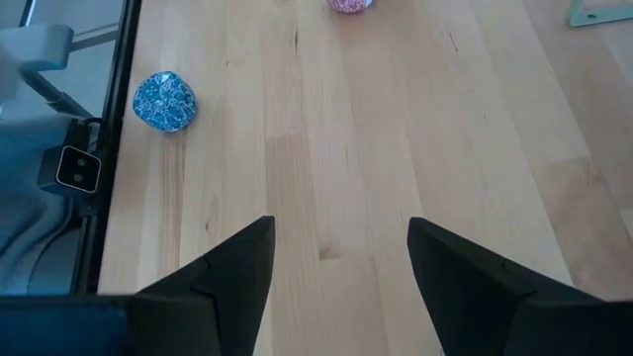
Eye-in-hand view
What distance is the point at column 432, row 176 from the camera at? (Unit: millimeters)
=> 284 millimeters
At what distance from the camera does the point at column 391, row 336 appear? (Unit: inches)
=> 10 inches
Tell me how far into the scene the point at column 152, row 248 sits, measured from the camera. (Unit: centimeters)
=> 33 centimeters
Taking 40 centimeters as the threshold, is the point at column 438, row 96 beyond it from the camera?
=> no
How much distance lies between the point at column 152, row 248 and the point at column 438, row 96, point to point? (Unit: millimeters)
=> 323 millimeters
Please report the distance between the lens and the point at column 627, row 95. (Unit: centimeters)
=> 27 centimeters
